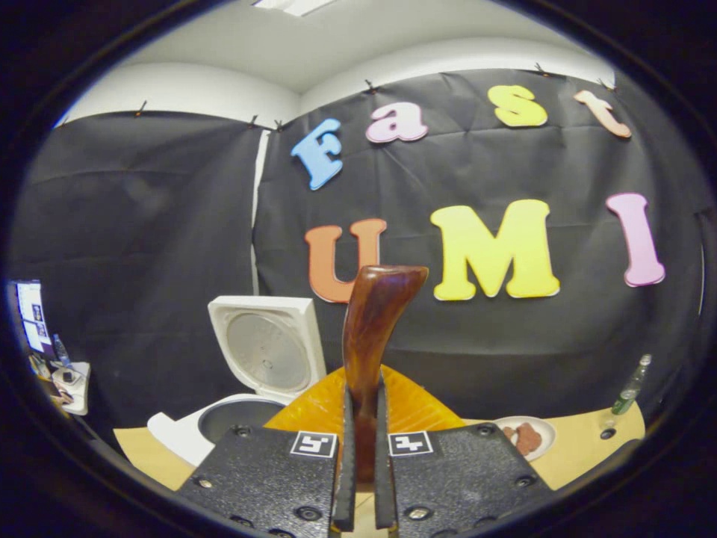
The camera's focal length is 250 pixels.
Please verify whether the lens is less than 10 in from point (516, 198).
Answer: Nope.
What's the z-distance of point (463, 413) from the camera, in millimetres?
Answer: Roughly 561 mm.
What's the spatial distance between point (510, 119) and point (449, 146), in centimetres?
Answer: My estimate is 27.8 cm.
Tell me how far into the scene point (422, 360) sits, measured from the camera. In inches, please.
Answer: It's roughly 25.9 in from the lens.
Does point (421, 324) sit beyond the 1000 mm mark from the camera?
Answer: Nope.
